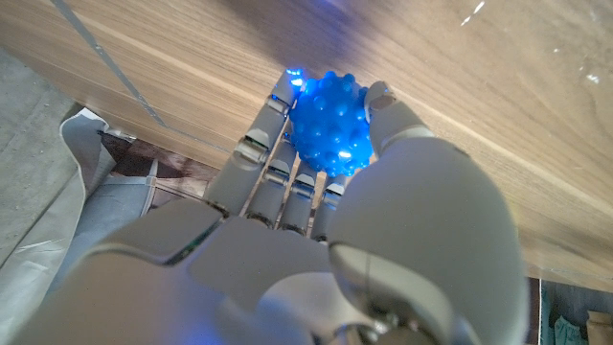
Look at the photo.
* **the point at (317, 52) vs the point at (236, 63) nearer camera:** point at (317, 52)
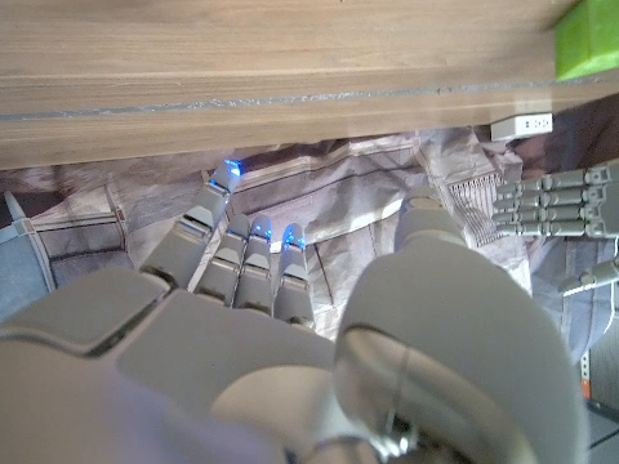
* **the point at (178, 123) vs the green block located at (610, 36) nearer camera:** green block located at (610, 36)
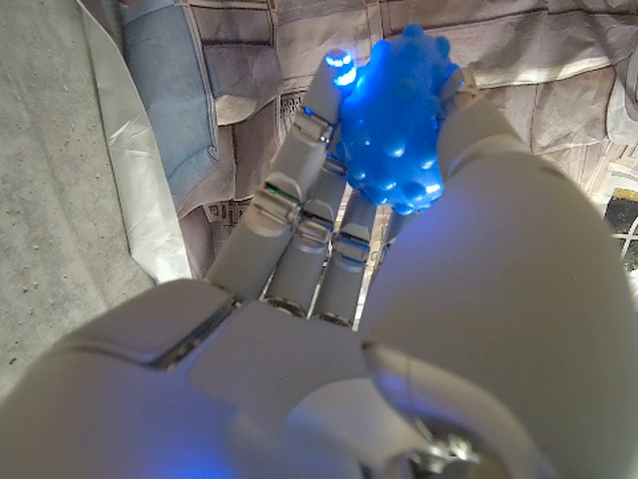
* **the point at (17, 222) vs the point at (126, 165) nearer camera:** point at (17, 222)
